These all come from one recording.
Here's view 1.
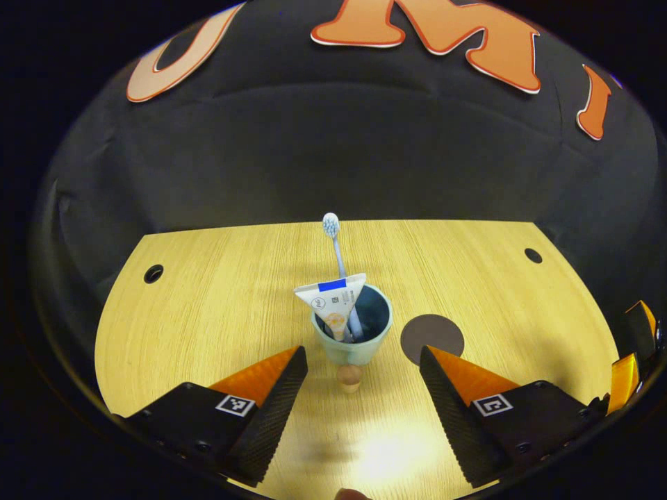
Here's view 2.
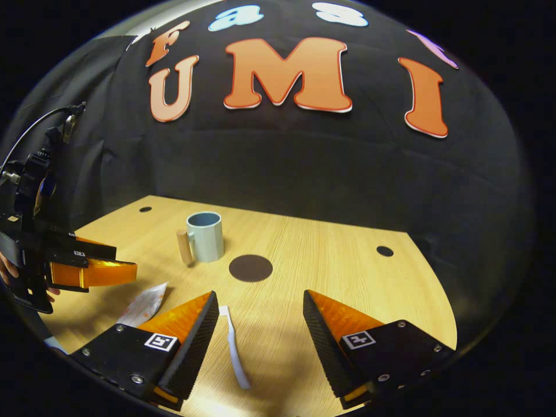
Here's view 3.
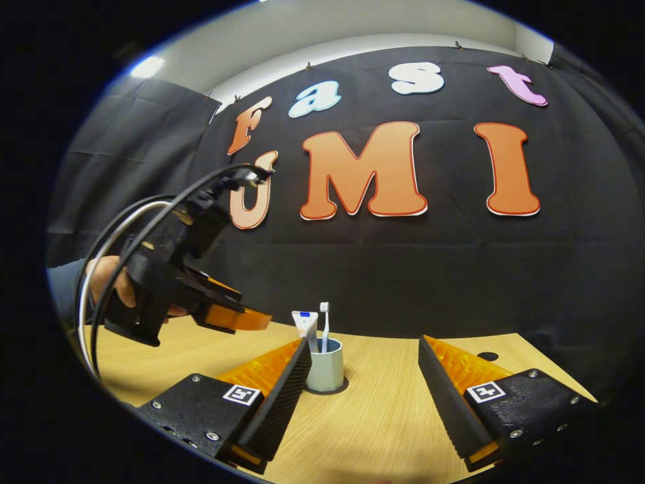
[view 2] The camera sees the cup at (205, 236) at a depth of 331 mm.
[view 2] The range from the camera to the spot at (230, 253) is 394 mm.
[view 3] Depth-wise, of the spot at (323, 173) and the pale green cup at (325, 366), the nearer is the pale green cup at (325, 366).
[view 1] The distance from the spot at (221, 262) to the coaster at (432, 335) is 427 mm.
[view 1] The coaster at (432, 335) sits 275 mm from the camera.
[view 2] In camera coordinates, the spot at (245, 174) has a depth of 563 mm.
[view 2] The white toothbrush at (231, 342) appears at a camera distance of 180 mm.
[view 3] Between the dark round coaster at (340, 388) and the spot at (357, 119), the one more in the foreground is the dark round coaster at (340, 388).
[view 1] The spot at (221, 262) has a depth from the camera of 434 mm.
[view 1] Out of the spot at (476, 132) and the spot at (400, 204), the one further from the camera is the spot at (400, 204).
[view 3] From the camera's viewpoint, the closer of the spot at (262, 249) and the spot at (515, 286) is the spot at (515, 286).
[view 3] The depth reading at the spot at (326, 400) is 258 mm.
